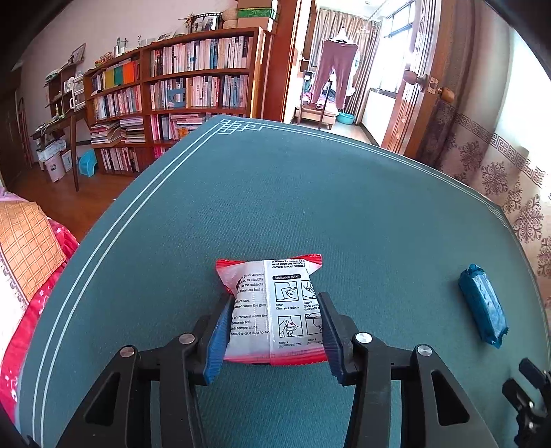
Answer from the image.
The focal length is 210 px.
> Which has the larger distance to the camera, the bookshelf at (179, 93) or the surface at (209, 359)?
The bookshelf at (179, 93).
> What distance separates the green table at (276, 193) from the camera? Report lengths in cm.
About 21.5 cm.
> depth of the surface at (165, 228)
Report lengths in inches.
About 6.7 in.
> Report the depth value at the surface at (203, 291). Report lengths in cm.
About 13.7 cm.
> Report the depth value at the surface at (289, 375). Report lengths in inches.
About 4.3 in.
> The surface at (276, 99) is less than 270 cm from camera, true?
Yep.
